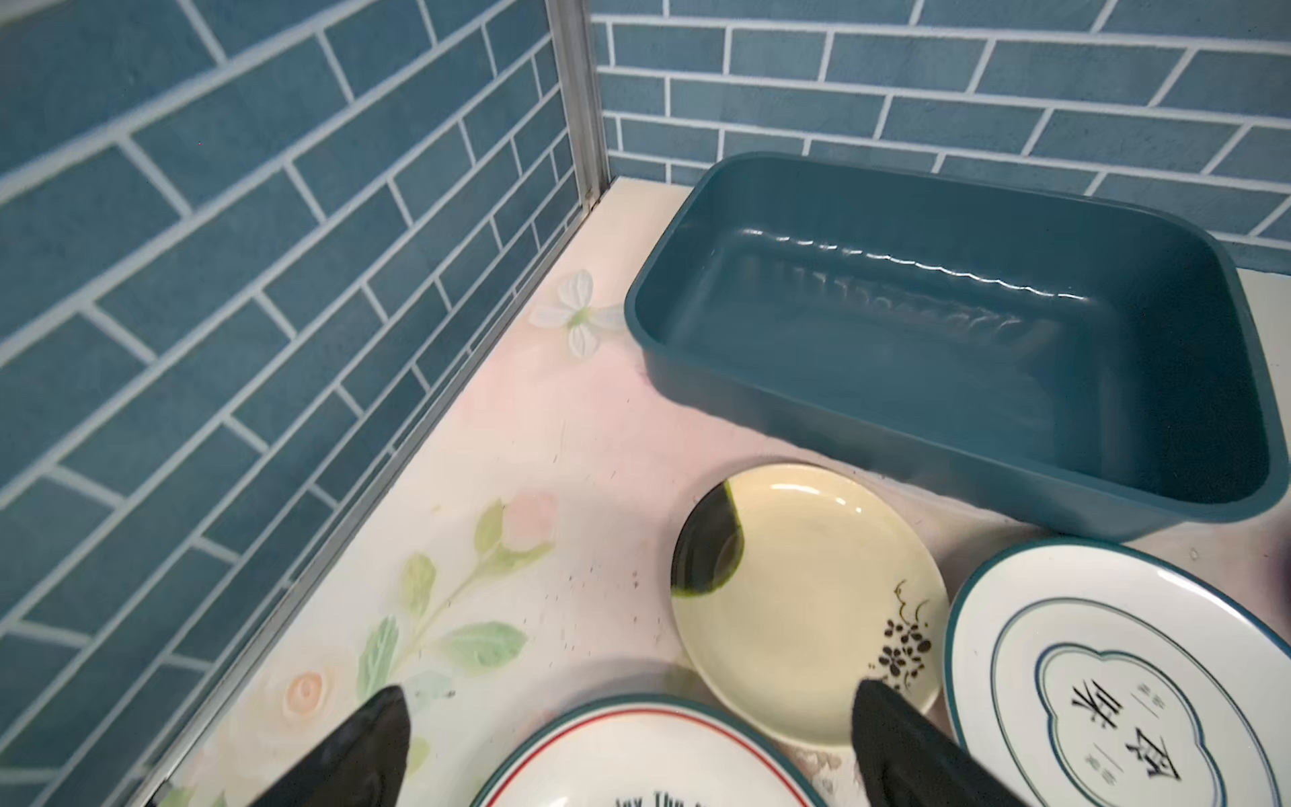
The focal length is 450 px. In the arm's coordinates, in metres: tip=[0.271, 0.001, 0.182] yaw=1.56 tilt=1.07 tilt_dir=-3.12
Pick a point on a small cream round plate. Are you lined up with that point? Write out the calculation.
Small cream round plate: at (804, 600)
Going straight down, the gripper lands at: (643, 747)
Gap right in the image ≈ 0.099 m
Gap up in the image ≈ 0.068 m
Image right, in the arm's axes = (cos(yaw), sin(yaw)) = (cos(1.56), sin(1.56)) = (0.011, 1.000)
Image up, in the arm's axes = (-sin(yaw), cos(yaw)) = (-1.000, 0.011)
Move = gap right × image right + gap up × image up = 0.099 × (0.011, 1.000) + 0.068 × (-1.000, 0.011) = (-0.067, 0.100) m
Target = tip + move = (0.271, 0.001) + (-0.067, 0.100) = (0.204, 0.101) m
Distance to move = √((-0.067)² + 0.100²) = 0.120 m
Lined up (within 0.02 m)? 0.120 ≥ 0.02, so no
